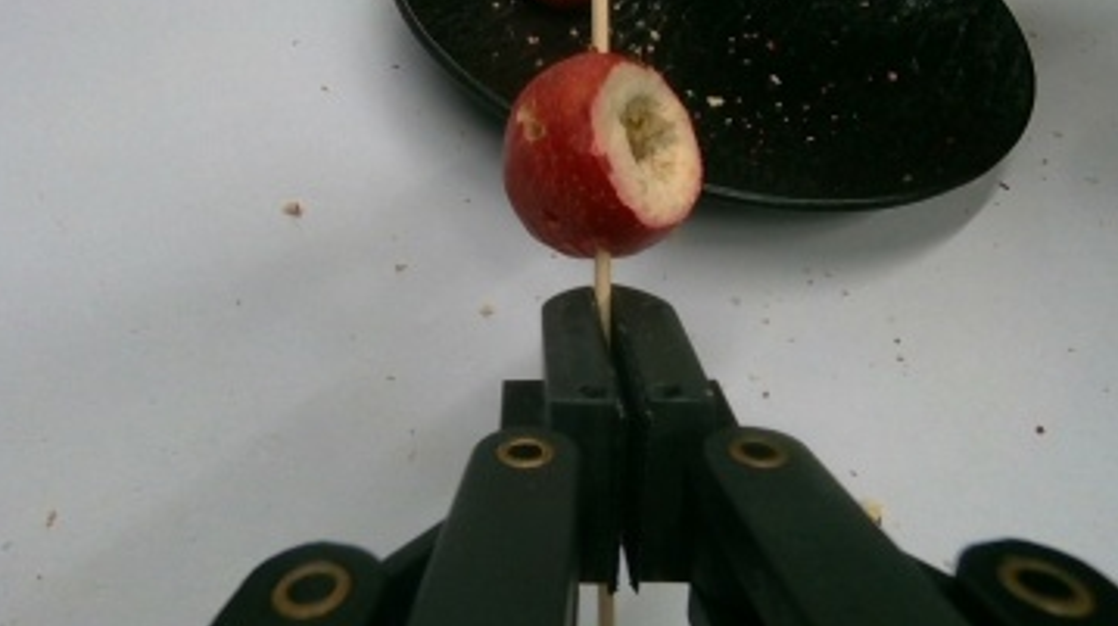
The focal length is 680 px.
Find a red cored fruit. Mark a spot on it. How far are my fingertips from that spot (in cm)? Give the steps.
Where the fingertips would meet: pixel (590, 350), depth ≈ 11.4 cm
Red cored fruit: pixel (602, 157), depth ≈ 7.9 cm
Forward = object depth - fingertip depth = 7.9 - 11.4 = -3.5 cm
Right of the fingertips ≈ -0.2 cm
Down from the fingertips ≈ -2.5 cm
Total distance = √(forward² + right² + down²) = √((-3.5)² + (-0.2)² + (-2.5)²) = 4.3 cm
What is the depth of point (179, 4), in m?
0.212
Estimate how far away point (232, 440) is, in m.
0.135
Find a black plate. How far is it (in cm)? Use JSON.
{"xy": [833, 42], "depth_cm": 22.8}
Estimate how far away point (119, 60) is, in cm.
19.4
